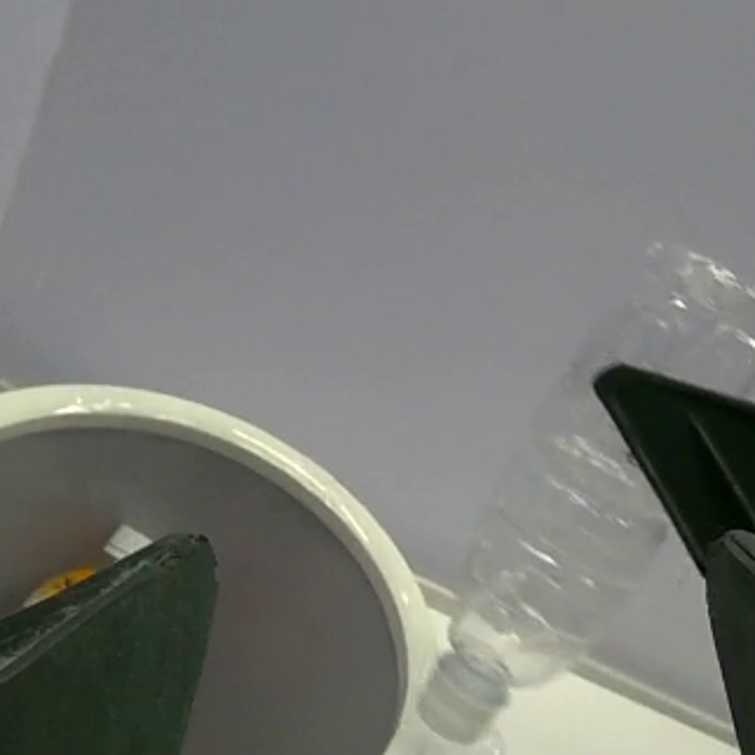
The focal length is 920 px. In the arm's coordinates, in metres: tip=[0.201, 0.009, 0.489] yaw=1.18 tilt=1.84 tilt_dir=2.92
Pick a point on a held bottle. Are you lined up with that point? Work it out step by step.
Held bottle: at (608, 477)
Spot straight below the gripper: below the image
Gap right in the image ≈ 0.084 m
Gap up in the image ≈ 0.144 m
Image right, in the arm's axes = (cos(yaw), sin(yaw)) = (cos(1.18), sin(1.18)) = (0.381, 0.925)
Image up, in the arm's axes = (-sin(yaw), cos(yaw)) = (-0.925, 0.381)
Move = gap right * image right + gap up * image up = 0.084 * (0.381, 0.925) + 0.144 * (-0.925, 0.381) = (-0.101, 0.133) m
New position = tip + move = (0.201, 0.009) + (-0.101, 0.133) = (0.100, 0.142) m
Distance to move = sqrt((-0.101)^2 + 0.133^2) = 0.167 m
Lined up (within 0.02 m)? 0.167 >= 0.02, so no
